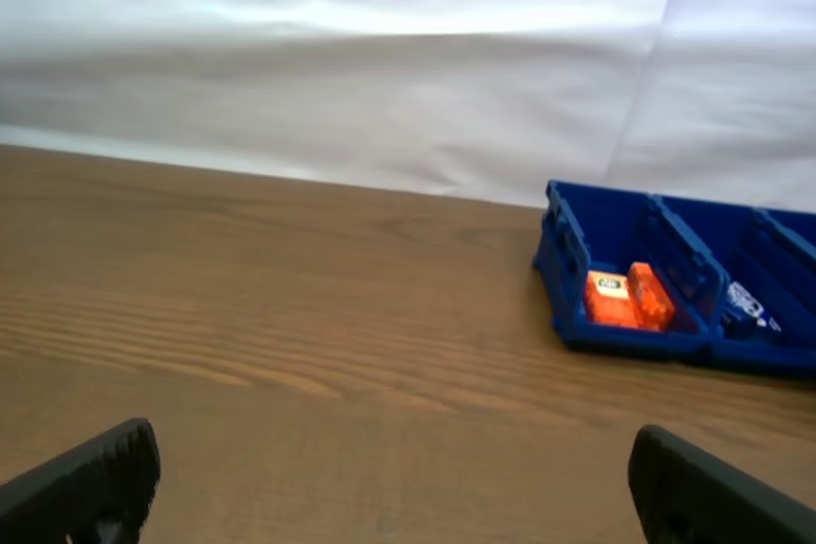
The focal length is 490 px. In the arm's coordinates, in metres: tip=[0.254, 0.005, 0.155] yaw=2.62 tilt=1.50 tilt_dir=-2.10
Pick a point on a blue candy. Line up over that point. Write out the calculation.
Blue candy: at (748, 315)
Where the gripper would land: below the image
Error right in the image ≈ 0.276 m
Error up in the image ≈ 0.252 m
Image right, in the arm's axes = (cos(yaw), sin(yaw)) = (cos(2.62), sin(2.62)) = (-0.867, 0.498)
Image up, in the arm's axes = (-sin(yaw), cos(yaw)) = (-0.498, -0.867)
Move = error right × image right + error up × image up = 0.276 × (-0.867, 0.498) + 0.252 × (-0.498, -0.867) = (-0.365, -0.081) m
Goal = tip + move = (0.254, 0.005) + (-0.365, -0.081) = (-0.111, -0.076) m
Length of the move = √((-0.365)² + (-0.081)²) = 0.374 m
Lined up before moving (within 0.02 m)? 0.374 ≥ 0.02, so no
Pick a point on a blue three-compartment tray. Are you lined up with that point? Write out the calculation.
Blue three-compartment tray: at (574, 280)
Where the gripper would land: below the image
Error right in the image ≈ 0.141 m
Error up in the image ≈ 0.260 m
Image right, in the arm's axes = (cos(yaw), sin(yaw)) = (cos(2.62), sin(2.62)) = (-0.867, 0.498)
Image up, in the arm's axes = (-sin(yaw), cos(yaw)) = (-0.498, -0.867)
Move = error right × image right + error up × image up = 0.141 × (-0.867, 0.498) + 0.260 × (-0.498, -0.867) = (-0.252, -0.155) m
Goal = tip + move = (0.254, 0.005) + (-0.252, -0.155) = (0.002, -0.150) m
Length of the move = √((-0.252)² + (-0.155)²) = 0.296 m
Lined up (within 0.02 m)? 0.296 ≥ 0.02, so no
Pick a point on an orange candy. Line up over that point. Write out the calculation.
Orange candy: at (621, 295)
Where the gripper would land: below the image
Error right in the image ≈ 0.190 m
Error up in the image ≈ 0.276 m
Image right, in the arm's axes = (cos(yaw), sin(yaw)) = (cos(2.62), sin(2.62)) = (-0.867, 0.498)
Image up, in the arm's axes = (-sin(yaw), cos(yaw)) = (-0.498, -0.867)
Move = error right × image right + error up × image up = 0.190 × (-0.867, 0.498) + 0.276 × (-0.498, -0.867) = (-0.302, -0.145) m
Goal = tip + move = (0.254, 0.005) + (-0.302, -0.145) = (-0.048, -0.140) m
Length of the move = √((-0.302)² + (-0.145)²) = 0.335 m
Lined up before moving (within 0.02 m)? 0.335 ≥ 0.02, so no
